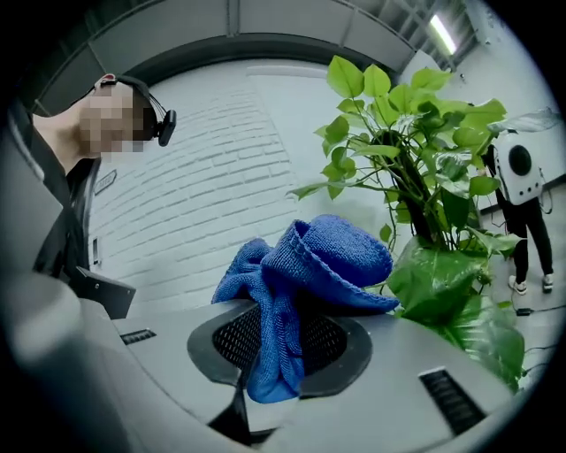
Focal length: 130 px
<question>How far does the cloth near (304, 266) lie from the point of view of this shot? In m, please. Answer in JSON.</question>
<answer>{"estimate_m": 0.076}</answer>
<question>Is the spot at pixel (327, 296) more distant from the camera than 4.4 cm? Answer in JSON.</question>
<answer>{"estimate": true}</answer>
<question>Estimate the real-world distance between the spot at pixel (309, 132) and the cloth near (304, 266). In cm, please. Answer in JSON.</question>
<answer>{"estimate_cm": 88.6}</answer>
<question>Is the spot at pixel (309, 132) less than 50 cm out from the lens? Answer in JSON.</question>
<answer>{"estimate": false}</answer>
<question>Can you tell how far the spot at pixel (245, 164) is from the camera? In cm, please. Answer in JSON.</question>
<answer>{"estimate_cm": 60.7}</answer>
